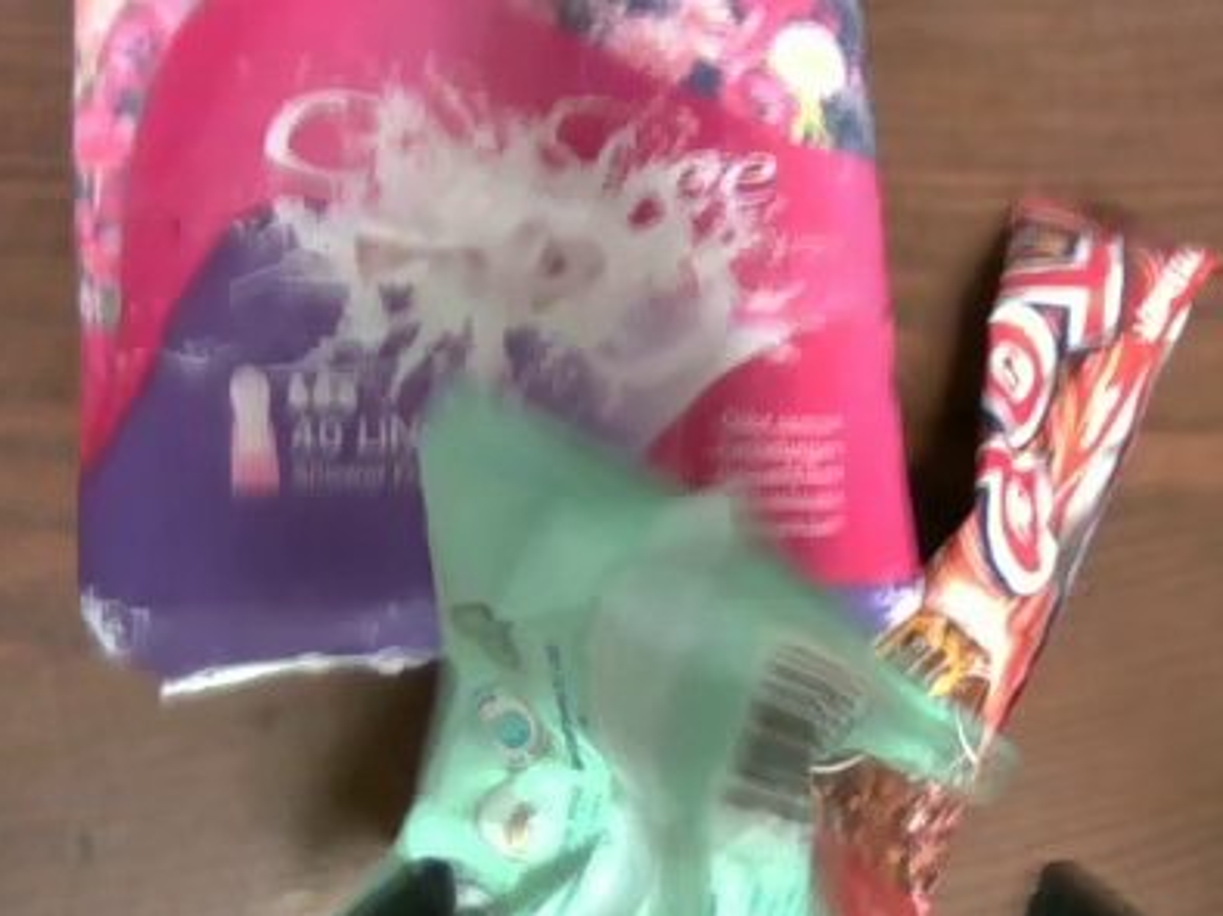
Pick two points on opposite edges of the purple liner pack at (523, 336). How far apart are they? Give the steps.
Actual span ~ 12.4 cm
Opposite edges: (84, 343), (888, 332)
Span in the image = sqrt((888 - 84)**2 + (343 - 332)**2) = 804 px
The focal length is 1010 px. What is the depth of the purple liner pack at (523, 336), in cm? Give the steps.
Distance = focal length * actual span / span in the image = 1010 * 12.4 / 804 = 15.6 cm
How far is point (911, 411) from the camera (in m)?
0.235
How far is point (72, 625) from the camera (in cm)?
18.4
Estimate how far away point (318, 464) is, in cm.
14.5
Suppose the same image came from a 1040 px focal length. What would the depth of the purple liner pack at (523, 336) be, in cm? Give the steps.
Distance = focal length * actual span / span in the image = 1040 * 12.4 / 804 = 16.0 cm
